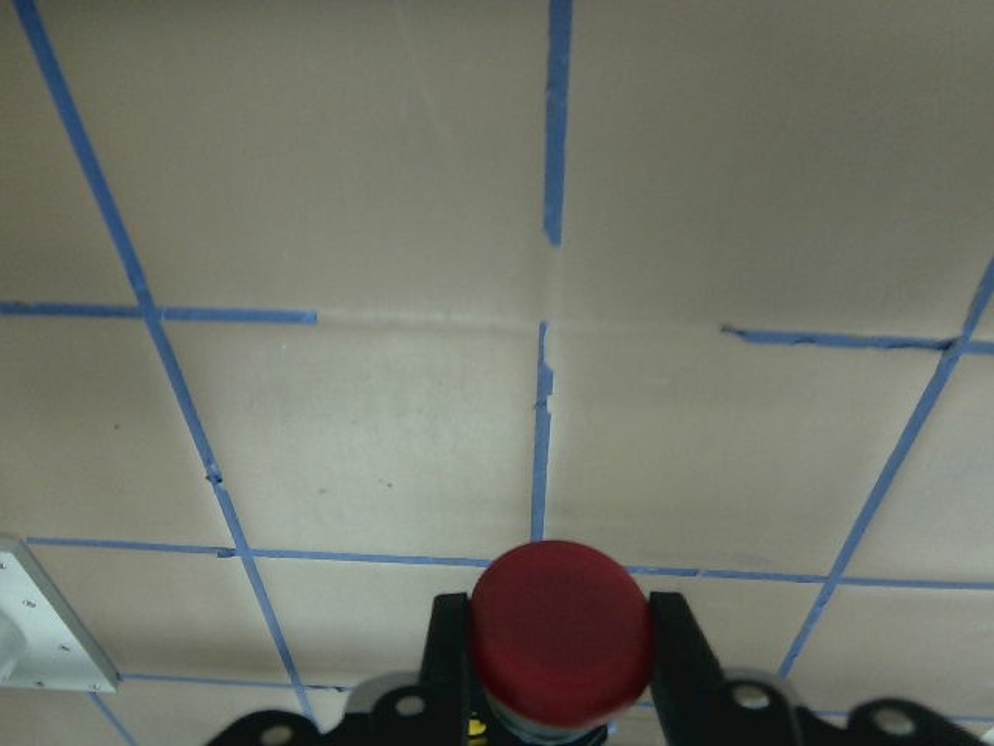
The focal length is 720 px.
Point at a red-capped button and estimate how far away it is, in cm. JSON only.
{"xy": [561, 630], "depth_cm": 13.7}
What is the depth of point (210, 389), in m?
0.471
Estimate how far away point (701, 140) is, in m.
0.346
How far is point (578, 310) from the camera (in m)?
0.415
